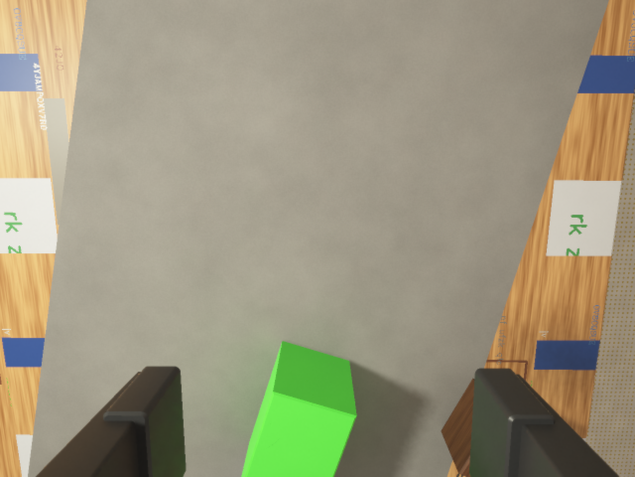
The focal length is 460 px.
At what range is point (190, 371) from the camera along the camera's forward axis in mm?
280

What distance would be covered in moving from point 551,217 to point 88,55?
267 millimetres

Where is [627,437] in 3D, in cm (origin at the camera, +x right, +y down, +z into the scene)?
(79.3, 50.9, 117.8)

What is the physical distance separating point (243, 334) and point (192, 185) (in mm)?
92

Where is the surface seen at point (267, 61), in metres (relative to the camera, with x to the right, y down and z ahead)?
(-0.026, -0.093, 0.243)

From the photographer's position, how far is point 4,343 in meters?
0.277

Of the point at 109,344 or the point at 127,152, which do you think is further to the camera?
the point at 109,344

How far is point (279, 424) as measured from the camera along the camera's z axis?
0.727ft

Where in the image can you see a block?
[303, 416]

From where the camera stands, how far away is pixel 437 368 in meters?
0.279

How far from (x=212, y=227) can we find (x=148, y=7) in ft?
0.389

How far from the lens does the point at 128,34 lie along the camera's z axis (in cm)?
24.1

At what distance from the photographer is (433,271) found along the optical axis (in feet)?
0.875

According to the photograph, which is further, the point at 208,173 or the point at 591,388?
the point at 591,388

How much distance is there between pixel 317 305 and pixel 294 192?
68 millimetres

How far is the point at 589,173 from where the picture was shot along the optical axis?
25.5 centimetres

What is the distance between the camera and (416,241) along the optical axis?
0.263 m

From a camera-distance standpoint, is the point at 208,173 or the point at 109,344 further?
the point at 109,344
